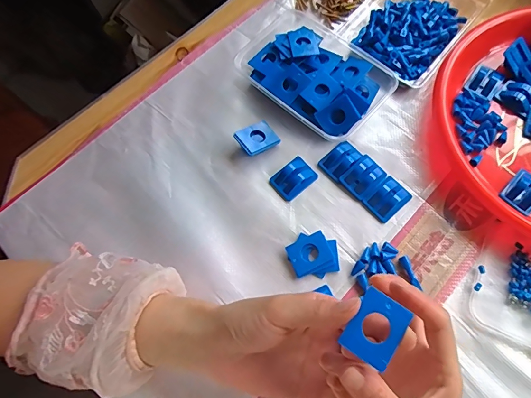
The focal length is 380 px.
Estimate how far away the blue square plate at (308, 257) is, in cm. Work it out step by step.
Edge pixels: (286, 254), (338, 254)
Real size ≈ 5.2 cm
Apparent size = 338 − 286 = 52 px
Distance from the camera = focal length × real size ÷ apparent size = 380 × 5.2 ÷ 52 = 38.0 cm
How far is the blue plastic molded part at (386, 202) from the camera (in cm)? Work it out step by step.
Edge pixels: (372, 214), (401, 185)
Real size ≈ 4.3 cm
Apparent size = √((401 − 372)² + (214 − 185)²) = 41 px
Distance from the camera = focal length × real size ÷ apparent size = 380 × 4.3 ÷ 41 = 39.9 cm
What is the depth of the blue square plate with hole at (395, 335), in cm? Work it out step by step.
Edge pixels: (392, 299), (358, 359)
Real size ≈ 4.3 cm
Apparent size = √((392 − 358)² + (359 − 299)²) = 69 px
Distance from the camera = focal length × real size ÷ apparent size = 380 × 4.3 ÷ 69 = 23.7 cm
